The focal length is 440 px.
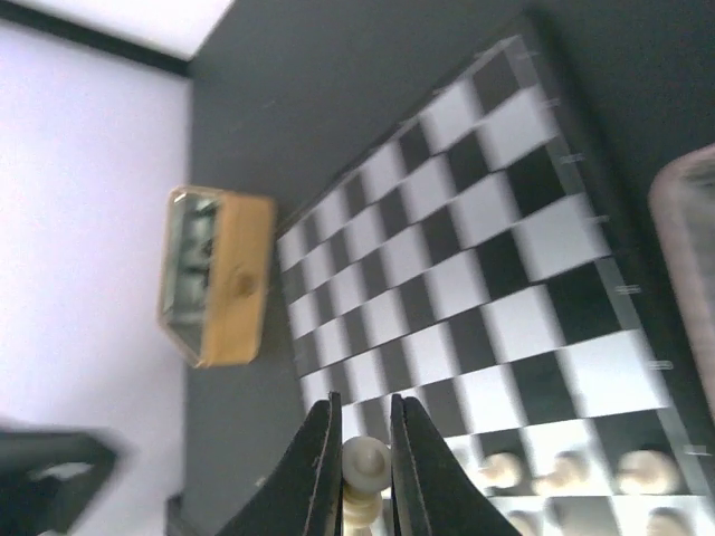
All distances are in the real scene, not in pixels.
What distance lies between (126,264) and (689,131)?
71.5 centimetres

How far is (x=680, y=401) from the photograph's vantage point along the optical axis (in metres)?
0.164

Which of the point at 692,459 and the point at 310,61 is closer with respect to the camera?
the point at 692,459

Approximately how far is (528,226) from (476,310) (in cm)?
5.3

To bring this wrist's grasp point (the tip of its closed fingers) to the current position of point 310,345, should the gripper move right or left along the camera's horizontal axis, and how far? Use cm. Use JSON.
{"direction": "left", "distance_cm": 3.8}

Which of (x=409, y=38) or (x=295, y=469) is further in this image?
(x=409, y=38)

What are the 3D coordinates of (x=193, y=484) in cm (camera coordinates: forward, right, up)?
(60.6, -22.3, -30.0)

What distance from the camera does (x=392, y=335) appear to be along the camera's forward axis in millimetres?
286

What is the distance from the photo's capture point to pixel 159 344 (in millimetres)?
706

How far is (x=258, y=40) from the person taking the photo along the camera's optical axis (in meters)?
0.509

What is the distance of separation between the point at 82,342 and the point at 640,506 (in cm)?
69.8

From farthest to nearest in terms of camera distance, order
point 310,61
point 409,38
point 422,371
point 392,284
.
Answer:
point 310,61
point 409,38
point 392,284
point 422,371

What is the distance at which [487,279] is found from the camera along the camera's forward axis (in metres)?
0.233

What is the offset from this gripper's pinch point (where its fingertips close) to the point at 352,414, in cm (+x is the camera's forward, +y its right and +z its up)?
(21.9, -0.3, -7.2)

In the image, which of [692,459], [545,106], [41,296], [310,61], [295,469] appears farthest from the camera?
[41,296]

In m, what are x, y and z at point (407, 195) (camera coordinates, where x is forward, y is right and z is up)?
(0.282, 0.035, 0.047)

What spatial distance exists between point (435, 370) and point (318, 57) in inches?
12.03

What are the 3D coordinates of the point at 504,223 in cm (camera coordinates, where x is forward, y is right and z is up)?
(22.7, 7.9, 2.4)

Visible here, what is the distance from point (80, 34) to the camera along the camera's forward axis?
66.7cm

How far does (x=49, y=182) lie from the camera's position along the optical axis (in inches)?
25.12

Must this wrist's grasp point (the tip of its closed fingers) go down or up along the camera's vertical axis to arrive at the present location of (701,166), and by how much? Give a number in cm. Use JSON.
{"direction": "up", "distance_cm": 6.7}

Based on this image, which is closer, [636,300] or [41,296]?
[636,300]

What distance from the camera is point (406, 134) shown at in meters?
0.286

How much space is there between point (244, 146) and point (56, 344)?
0.403 meters

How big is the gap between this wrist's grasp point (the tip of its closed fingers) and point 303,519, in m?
0.045

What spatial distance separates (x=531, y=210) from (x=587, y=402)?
9.2 centimetres

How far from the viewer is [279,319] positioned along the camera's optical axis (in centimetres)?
43.3
